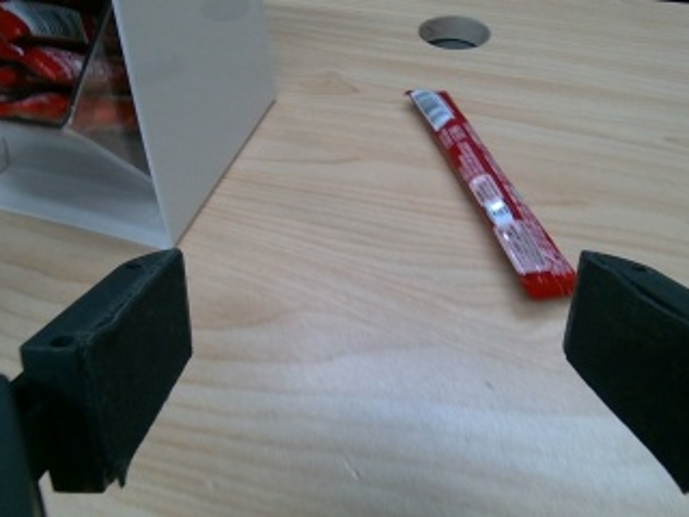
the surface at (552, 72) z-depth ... 0.294m.
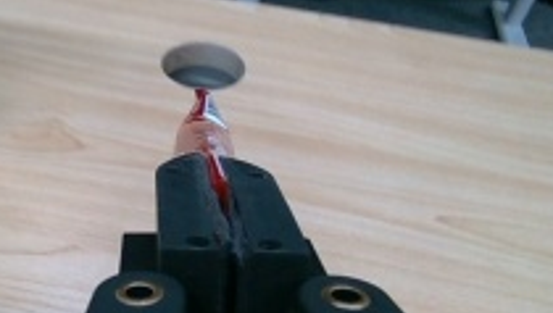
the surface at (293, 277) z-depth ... 0.080m.
